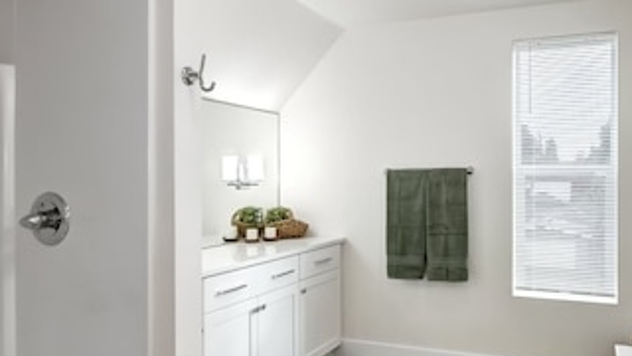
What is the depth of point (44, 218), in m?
1.69
